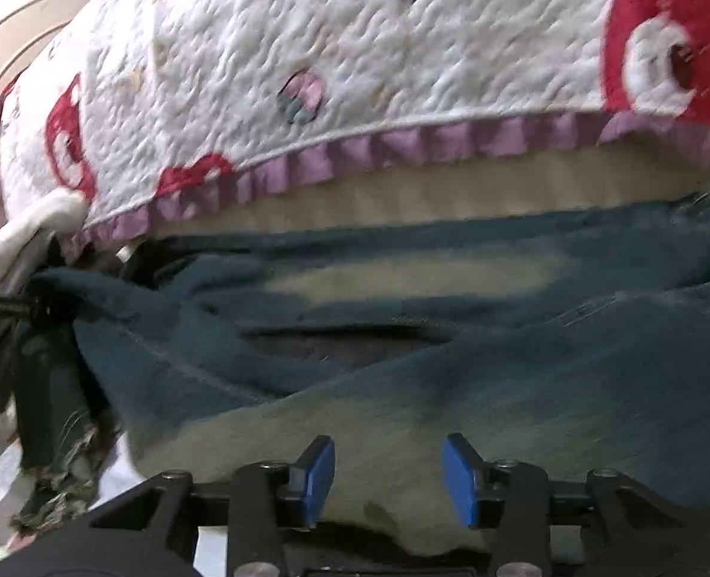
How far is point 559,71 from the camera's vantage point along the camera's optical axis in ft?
1.271

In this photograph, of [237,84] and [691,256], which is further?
[237,84]

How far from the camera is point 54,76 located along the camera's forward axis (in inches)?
24.88

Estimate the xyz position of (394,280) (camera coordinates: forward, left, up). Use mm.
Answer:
(426, -37, 8)

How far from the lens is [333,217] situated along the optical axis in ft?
1.913

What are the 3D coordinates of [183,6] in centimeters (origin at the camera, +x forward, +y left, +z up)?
(48.7, 23.9, 39.5)

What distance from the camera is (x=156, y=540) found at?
58mm

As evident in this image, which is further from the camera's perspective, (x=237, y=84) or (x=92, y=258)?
(x=92, y=258)

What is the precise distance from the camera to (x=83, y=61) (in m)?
0.584

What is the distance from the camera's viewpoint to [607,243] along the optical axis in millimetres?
356

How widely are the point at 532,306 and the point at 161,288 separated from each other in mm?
450

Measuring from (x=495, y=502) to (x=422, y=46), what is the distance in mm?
467

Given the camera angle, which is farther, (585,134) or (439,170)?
(439,170)

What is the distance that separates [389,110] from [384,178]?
0.087m

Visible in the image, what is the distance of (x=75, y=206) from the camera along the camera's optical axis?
0.589 metres

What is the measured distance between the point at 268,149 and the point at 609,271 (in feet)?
1.410

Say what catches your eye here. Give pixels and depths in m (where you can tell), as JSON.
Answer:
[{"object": "white quilt", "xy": [452, 52], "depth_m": 0.418}, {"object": "frayed dark hem", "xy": [58, 468]}]

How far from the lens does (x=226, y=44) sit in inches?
19.47
